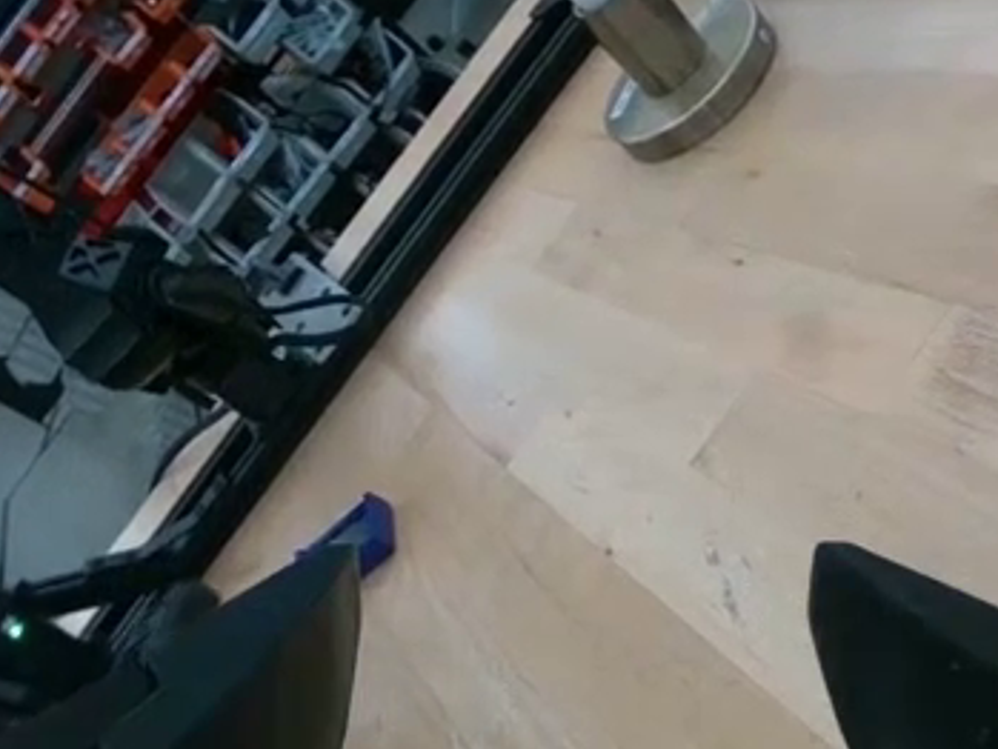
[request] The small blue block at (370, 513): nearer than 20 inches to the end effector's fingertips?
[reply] yes
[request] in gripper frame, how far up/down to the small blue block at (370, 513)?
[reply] down 6.3 inches
